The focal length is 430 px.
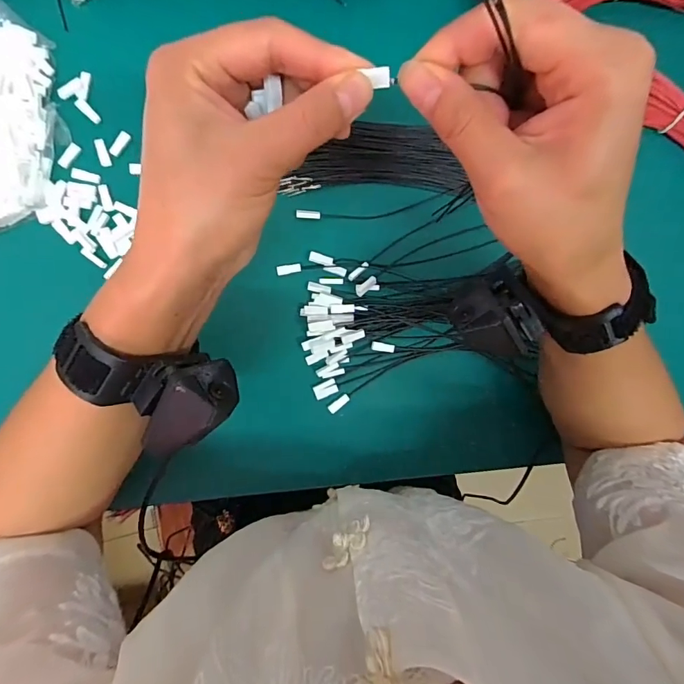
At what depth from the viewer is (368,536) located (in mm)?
280

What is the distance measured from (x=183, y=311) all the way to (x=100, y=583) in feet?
0.560

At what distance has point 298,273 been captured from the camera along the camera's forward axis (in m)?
0.353

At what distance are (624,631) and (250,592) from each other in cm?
19.4

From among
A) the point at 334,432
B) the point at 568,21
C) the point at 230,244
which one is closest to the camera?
the point at 568,21

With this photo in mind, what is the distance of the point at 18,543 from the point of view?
24.0 centimetres

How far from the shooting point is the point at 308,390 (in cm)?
36.0

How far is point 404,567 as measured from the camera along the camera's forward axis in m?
0.245

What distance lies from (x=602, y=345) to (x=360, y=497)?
198 mm

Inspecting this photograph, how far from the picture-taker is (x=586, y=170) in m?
0.157

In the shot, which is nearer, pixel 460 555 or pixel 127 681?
pixel 127 681

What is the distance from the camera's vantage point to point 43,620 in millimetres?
204

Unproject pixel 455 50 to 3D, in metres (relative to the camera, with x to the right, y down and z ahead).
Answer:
(0.043, -0.109, 0.160)

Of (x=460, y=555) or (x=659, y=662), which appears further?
(x=460, y=555)

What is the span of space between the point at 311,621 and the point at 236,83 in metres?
0.278

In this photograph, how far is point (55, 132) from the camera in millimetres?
320

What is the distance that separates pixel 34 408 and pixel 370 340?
0.235 meters

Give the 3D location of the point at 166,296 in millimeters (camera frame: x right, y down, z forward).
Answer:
(-79, -20, 191)

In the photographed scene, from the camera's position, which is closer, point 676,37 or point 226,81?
point 226,81

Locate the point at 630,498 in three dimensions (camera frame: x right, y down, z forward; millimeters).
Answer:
(177, 96, 262)

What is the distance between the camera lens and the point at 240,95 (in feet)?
0.604

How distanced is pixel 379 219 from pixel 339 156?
0.201ft

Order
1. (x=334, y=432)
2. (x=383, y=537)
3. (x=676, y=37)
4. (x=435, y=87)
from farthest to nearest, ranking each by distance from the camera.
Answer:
(x=676, y=37)
(x=334, y=432)
(x=383, y=537)
(x=435, y=87)
